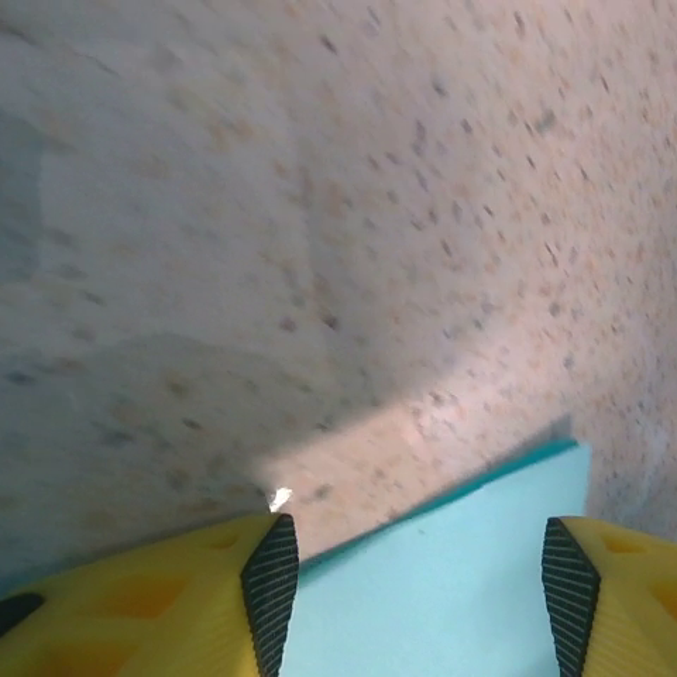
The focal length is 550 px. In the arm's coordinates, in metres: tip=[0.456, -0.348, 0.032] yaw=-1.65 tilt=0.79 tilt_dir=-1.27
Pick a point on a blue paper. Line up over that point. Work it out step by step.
Blue paper: at (437, 593)
Going straight down, the gripper lands at: (356, 501)
Gap right in the image ≈ 0.024 m
Gap up in the image ≈ -0.032 m
Image right, in the arm's axes = (cos(yaw), sin(yaw)) = (cos(-1.65), sin(-1.65)) = (-0.079, -0.997)
Image up, in the arm's axes = (-sin(yaw), cos(yaw)) = (0.997, -0.079)
Move = gap right · image right + gap up · image up = 0.024 · (-0.079, -0.997) + (-0.032) · (0.997, -0.079) = (-0.034, -0.021) m
Target = tip + move = (0.456, -0.348) + (-0.034, -0.021) = (0.422, -0.369) m
Distance to move = √((-0.034)² + (-0.021)²) = 0.040 m
Already lined up (within 0.02 m)? 0.040 ≥ 0.02, so no
